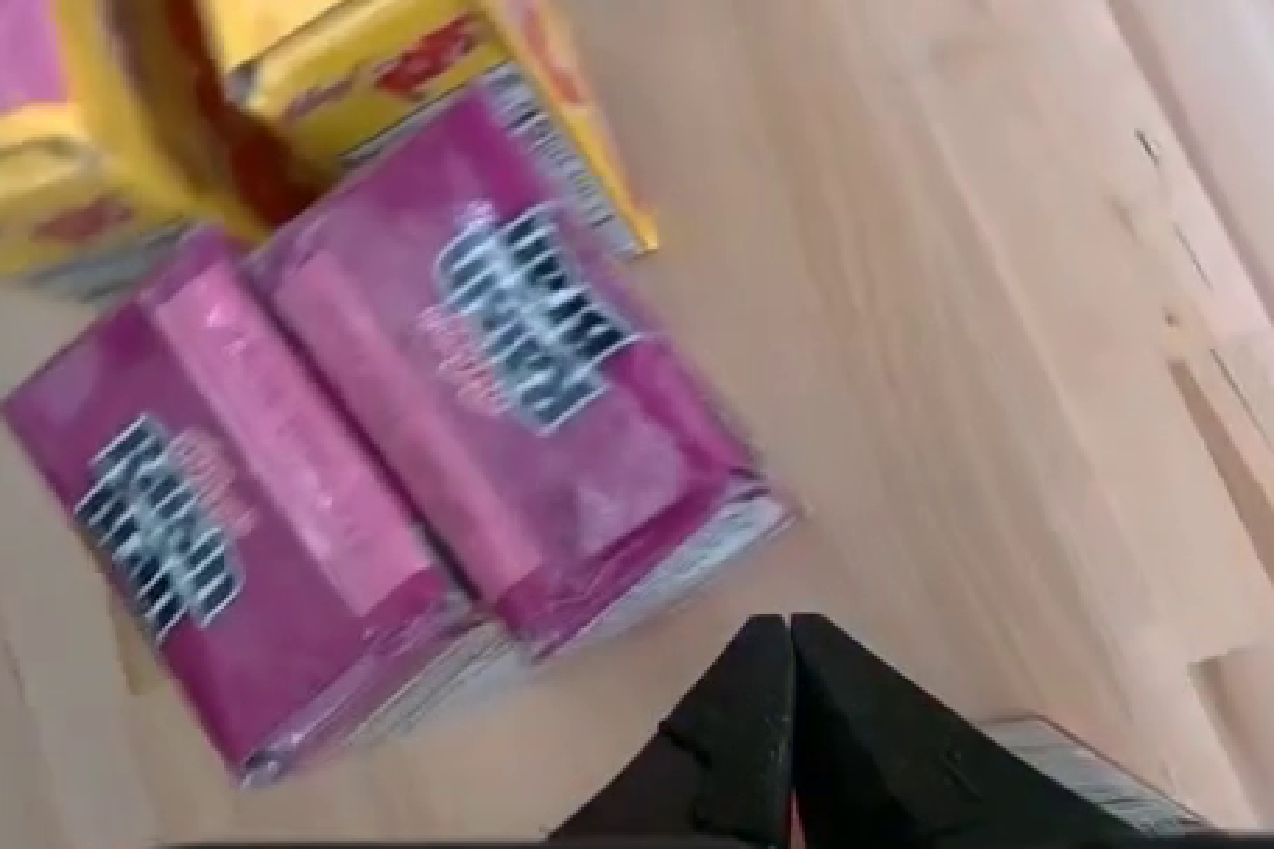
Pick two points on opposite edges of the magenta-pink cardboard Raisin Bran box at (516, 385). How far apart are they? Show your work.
True span ≈ 4.0 cm
Opposite edges: (395, 474), (635, 300)
Span in pixels = √((635 - 395)² + (474 - 300)²) = 296 px
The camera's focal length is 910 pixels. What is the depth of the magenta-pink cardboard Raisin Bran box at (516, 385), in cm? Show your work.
Distance from the camera = focal length · true span / span in pixels = 910 · 4.0 / 296 = 12.3 cm
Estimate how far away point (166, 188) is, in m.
0.145
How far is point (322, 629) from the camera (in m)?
0.122
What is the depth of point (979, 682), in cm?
36.5
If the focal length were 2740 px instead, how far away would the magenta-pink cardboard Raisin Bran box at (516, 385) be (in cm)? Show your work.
Distance from the camera = focal length · true span / span in pixels = 2740 · 4.0 / 296 = 37.0 cm
